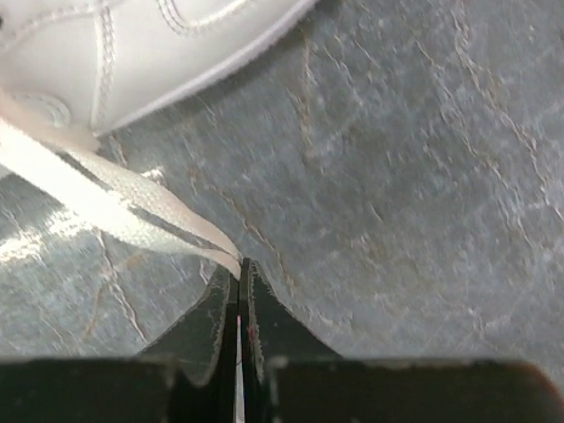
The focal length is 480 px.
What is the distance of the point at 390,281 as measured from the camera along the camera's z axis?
0.229 meters

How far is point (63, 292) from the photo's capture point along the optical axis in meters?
0.206

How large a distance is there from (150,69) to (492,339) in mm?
211

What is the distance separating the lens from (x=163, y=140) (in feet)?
0.638

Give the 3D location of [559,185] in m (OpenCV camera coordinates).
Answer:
(0.128, -0.012, 0.228)

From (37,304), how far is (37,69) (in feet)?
0.417

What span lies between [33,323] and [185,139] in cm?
11.0

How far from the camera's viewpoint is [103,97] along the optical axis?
0.451ft

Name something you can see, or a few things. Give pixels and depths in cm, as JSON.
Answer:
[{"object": "shoe", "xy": [103, 11], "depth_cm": 11.8}]

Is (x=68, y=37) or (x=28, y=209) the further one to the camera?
(x=28, y=209)

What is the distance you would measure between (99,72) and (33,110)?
21 mm

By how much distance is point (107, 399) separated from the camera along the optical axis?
0.032 meters

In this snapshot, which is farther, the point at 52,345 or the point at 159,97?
the point at 52,345

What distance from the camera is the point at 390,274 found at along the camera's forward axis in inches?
8.99

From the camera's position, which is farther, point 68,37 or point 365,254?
point 365,254

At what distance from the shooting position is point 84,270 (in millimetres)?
205

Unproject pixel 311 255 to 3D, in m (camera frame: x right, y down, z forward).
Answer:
(0.013, 0.020, 0.219)

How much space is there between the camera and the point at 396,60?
0.200 meters
